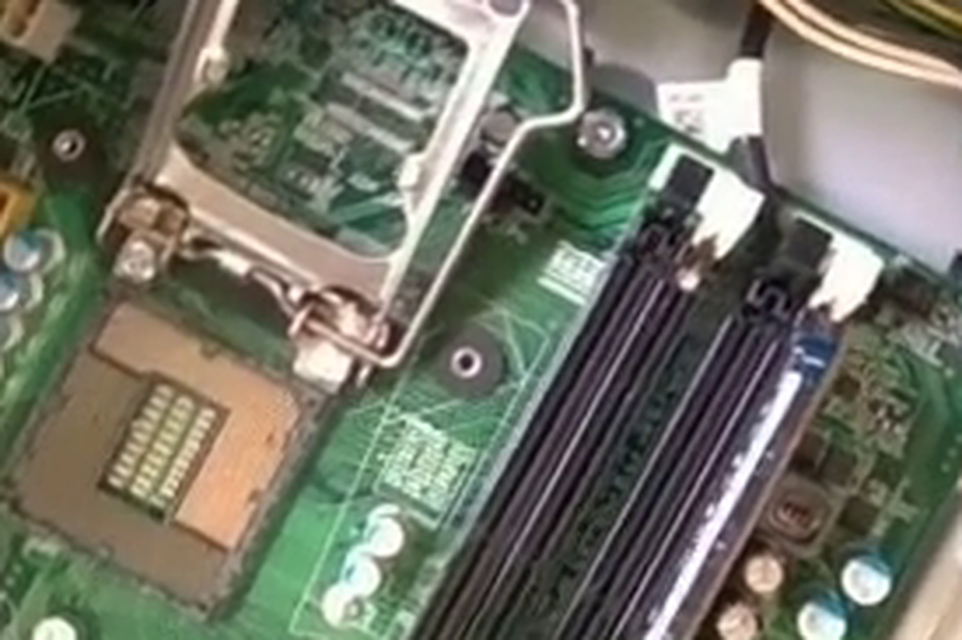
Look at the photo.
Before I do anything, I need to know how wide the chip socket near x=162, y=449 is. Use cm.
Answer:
4.0 cm.
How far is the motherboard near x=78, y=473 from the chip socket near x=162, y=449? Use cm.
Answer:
1.4 cm.
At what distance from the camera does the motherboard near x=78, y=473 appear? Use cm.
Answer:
22.6 cm.
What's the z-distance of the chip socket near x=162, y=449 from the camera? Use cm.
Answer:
22.7 cm.
